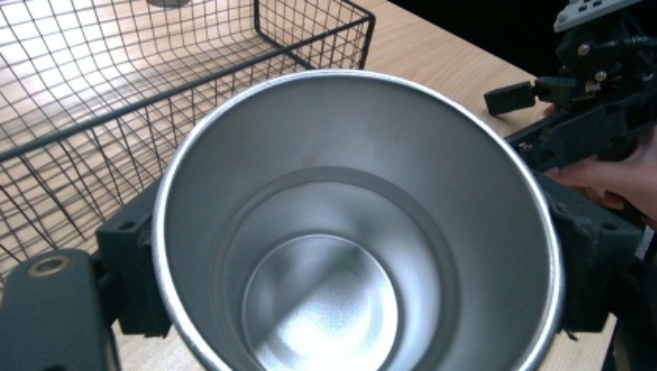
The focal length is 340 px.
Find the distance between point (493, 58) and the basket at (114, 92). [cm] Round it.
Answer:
About 41 centimetres apart.
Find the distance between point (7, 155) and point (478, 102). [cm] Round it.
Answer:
About 36 centimetres apart.
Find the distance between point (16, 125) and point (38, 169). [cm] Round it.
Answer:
About 5 centimetres apart.
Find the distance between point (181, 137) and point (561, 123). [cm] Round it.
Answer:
About 26 centimetres apart.
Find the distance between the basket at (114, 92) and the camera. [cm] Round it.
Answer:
Maybe 29 centimetres.
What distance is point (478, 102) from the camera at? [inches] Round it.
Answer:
It's roughly 14 inches from the lens.
